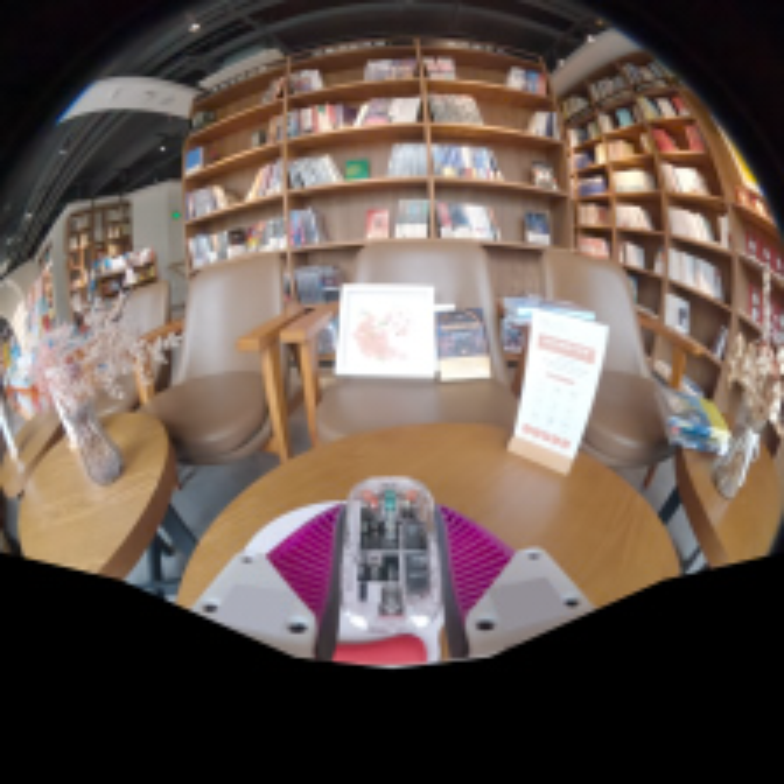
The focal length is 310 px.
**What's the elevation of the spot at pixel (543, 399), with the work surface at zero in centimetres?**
9.7

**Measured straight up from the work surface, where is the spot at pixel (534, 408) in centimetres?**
7.8

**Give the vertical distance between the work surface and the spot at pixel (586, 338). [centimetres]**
20.0

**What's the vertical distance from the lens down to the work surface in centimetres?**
29.9

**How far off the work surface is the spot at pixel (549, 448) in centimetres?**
2.4

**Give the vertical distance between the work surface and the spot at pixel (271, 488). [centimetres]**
0.0

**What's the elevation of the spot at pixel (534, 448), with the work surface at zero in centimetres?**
1.7

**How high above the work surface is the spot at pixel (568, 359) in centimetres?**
16.5

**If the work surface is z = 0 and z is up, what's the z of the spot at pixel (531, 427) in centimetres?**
4.7

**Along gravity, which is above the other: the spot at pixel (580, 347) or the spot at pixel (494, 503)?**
spot at pixel (580, 347)

